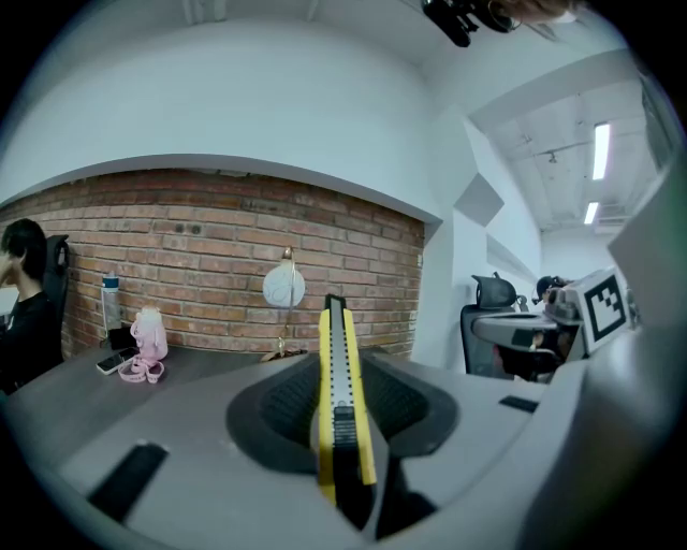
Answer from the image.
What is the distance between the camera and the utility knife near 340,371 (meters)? 0.104m
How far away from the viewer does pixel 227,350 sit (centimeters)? 49.4cm
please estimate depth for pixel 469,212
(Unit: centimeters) 71.7cm
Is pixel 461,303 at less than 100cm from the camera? yes
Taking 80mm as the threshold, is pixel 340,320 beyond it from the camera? yes
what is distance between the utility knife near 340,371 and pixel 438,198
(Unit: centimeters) 91.9cm
